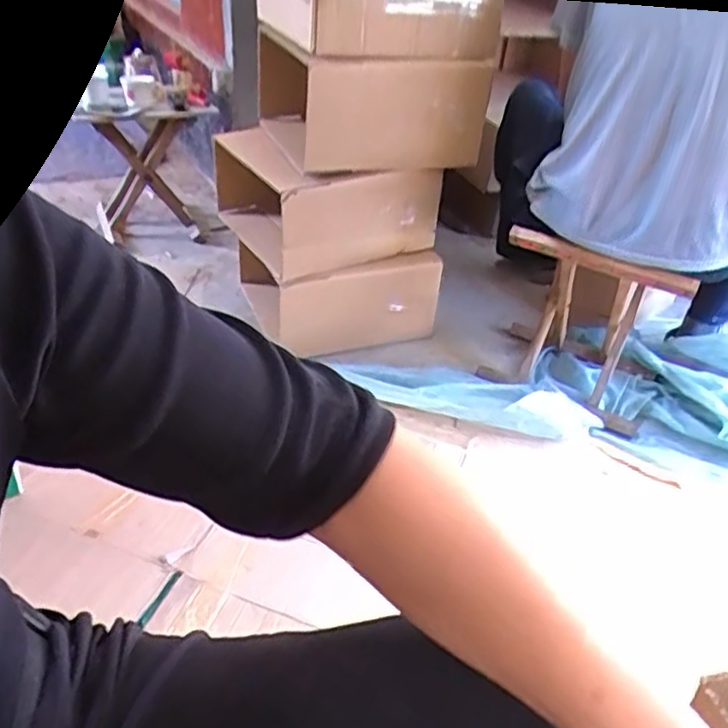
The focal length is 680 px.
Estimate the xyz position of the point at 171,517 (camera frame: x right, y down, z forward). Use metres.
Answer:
(-0.276, 0.221, 0.971)

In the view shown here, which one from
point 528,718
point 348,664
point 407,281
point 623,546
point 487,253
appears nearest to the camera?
point 528,718

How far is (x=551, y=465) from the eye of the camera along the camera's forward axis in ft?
4.125

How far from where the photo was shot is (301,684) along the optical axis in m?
0.389

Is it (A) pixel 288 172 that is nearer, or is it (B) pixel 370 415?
(B) pixel 370 415

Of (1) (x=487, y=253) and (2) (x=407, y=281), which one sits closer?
(2) (x=407, y=281)

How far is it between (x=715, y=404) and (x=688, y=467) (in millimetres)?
135

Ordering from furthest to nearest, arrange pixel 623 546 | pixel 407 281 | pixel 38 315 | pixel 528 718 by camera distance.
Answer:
pixel 407 281 → pixel 623 546 → pixel 528 718 → pixel 38 315

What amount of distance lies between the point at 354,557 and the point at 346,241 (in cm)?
105.8

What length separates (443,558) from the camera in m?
0.298

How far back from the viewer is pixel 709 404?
4.218 ft

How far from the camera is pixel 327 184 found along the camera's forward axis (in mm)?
1242

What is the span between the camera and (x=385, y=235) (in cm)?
135.6

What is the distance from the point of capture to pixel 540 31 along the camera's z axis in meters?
1.684

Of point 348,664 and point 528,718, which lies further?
point 348,664

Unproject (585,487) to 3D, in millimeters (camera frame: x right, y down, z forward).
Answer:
(402, 225, 1230)

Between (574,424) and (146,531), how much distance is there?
2.528ft

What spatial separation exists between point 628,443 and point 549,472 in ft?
0.539

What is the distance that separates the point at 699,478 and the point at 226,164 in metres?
1.137

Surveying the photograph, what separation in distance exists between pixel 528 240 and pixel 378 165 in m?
0.310

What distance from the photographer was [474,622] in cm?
29.3

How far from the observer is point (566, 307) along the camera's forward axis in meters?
1.355

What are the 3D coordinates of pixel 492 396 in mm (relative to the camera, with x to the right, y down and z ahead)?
(249, 64, 1309)
